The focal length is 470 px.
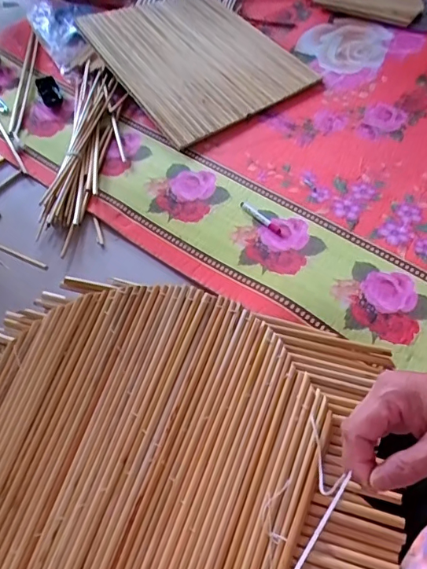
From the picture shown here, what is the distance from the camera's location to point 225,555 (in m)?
0.382

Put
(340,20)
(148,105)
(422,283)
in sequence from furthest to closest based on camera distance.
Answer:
(340,20)
(148,105)
(422,283)

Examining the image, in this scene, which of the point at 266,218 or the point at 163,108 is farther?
the point at 163,108

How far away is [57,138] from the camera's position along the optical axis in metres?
1.122

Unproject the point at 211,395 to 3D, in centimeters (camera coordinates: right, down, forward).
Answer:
(-0.2, 10.5, 44.4)

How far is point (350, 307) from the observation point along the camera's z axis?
2.681ft

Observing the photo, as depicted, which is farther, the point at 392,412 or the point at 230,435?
the point at 230,435

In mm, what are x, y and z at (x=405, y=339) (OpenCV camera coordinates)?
(324, 93, 794)

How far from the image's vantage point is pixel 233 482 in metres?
0.406

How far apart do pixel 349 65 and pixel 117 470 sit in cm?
107.8

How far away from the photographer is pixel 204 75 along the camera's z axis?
1.139 metres

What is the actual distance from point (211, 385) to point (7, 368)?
0.206 m

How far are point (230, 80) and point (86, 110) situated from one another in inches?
13.70

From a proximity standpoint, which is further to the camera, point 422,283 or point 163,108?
point 163,108

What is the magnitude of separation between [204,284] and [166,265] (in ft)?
0.294

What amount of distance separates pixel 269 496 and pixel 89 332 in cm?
23.4

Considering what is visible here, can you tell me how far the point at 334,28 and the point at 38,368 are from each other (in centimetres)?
123.3

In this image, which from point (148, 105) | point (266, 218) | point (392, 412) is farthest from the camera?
point (148, 105)

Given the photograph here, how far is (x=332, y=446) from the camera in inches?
16.52

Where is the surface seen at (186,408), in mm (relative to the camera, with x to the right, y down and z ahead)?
(-25, 116, 441)

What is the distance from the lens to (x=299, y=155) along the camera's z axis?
102.4 centimetres

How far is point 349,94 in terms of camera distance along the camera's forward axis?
1107mm

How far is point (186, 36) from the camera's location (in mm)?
1192
